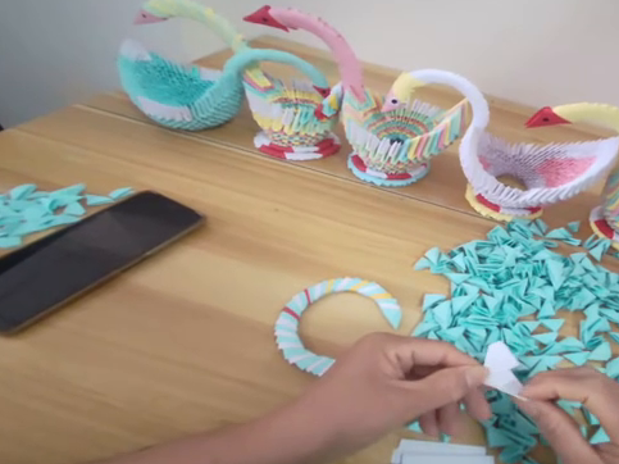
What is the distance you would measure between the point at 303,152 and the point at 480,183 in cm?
22.5

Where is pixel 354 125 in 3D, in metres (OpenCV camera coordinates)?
(0.045, -0.146, 0.417)

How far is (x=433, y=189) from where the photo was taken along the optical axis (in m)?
0.469

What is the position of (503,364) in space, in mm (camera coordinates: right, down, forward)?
(115, 108, 233)

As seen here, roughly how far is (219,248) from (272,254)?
0.049m

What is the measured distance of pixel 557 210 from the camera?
1.465ft

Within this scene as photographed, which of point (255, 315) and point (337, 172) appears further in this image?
point (337, 172)

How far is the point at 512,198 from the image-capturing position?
1.251 feet

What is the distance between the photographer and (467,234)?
413mm

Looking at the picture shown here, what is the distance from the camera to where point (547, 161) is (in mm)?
405

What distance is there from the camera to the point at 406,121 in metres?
0.468

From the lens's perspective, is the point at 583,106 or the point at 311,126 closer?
the point at 583,106

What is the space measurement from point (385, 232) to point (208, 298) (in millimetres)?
172

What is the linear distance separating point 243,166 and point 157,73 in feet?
0.593

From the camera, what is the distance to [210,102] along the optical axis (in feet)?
1.566

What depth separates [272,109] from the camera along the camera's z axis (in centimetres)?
45.2

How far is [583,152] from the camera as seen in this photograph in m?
0.358

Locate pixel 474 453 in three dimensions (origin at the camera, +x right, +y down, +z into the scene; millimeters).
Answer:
(113, 202, 279)

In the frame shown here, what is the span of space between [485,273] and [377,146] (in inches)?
8.04

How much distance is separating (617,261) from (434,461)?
0.315 metres
